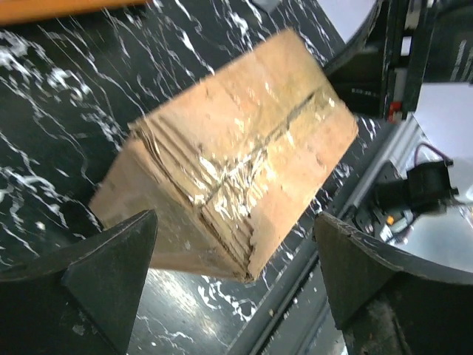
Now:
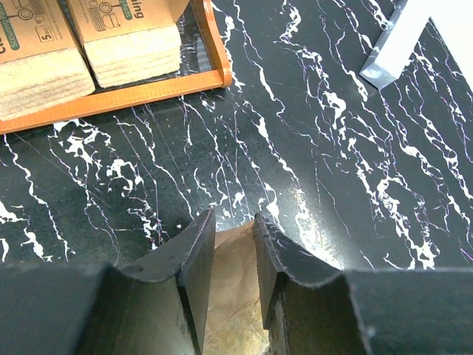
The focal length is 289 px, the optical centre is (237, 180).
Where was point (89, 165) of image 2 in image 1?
[26, 76]
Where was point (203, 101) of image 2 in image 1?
[129, 17]
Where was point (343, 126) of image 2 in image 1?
[249, 41]
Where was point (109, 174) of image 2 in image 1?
[52, 84]
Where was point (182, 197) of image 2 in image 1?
[132, 102]
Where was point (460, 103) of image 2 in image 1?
[323, 26]
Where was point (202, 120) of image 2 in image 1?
[133, 34]
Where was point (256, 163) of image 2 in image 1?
[190, 71]
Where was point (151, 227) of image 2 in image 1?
[111, 131]
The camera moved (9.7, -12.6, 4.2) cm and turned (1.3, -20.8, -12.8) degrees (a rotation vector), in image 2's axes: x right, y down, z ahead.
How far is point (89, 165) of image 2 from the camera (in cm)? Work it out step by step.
Same point in image 1: (26, 76)
Lens distortion: small
Without the rotation = (26, 76) rotated by (-1.3, 20.8, 12.8) degrees = (180, 72)
Parallax in y = 72 − 165 = -93 px
Pixels from centre = 72 − 180 = -108 px
Depth = (focal length × move down − pixels from centre × move ahead) ÷ parallax = (289 × (-12.6) − (-108) × 4.2) ÷ (-93) = (-3641.4 − (-453.6)) ÷ (-93) = -3187.8 ÷ (-93) = 34.3 cm
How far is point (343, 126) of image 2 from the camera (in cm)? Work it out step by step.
Same point in image 1: (249, 41)
Lens distortion: small
Without the rotation = (249, 41) rotated by (-1.3, 20.8, 12.8) degrees = (393, 54)
Parallax in y = 54 − 126 = -72 px
Pixels from centre = 54 − 180 = -126 px
Depth = (focal length × move down − pixels from centre × move ahead) ÷ parallax = (289 × (-12.6) − (-126) × 4.2) ÷ (-72) = (-3641.4 − (-529.2)) ÷ (-72) = -3112.2 ÷ (-72) = 43.2 cm
